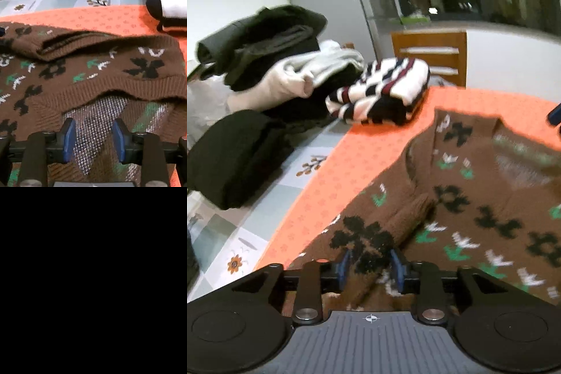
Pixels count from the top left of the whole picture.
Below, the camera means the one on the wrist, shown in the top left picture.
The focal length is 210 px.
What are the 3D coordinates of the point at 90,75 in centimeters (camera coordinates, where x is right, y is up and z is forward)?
(-0.4, 2.4, 28.9)

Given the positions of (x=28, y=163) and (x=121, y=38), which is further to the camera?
(x=121, y=38)

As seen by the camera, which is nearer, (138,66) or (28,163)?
(28,163)

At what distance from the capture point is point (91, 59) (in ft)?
1.024

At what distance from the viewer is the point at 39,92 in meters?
0.278

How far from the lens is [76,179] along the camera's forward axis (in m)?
0.203

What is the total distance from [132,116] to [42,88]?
0.405 ft

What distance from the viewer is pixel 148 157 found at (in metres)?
0.077

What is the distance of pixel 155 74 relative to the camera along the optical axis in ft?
0.898

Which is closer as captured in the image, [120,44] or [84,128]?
[84,128]

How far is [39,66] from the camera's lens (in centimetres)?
31.6

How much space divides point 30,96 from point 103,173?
0.140 m

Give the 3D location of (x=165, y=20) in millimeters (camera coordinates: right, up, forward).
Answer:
(117, 116, 317)

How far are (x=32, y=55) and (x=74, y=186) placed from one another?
0.943 ft

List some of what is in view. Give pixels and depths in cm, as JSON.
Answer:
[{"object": "brown knitted sweater", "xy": [89, 63], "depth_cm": 30.7}]

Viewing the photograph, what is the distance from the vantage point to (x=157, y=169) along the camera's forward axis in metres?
0.069

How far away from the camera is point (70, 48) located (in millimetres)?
312

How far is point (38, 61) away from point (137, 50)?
15.3cm
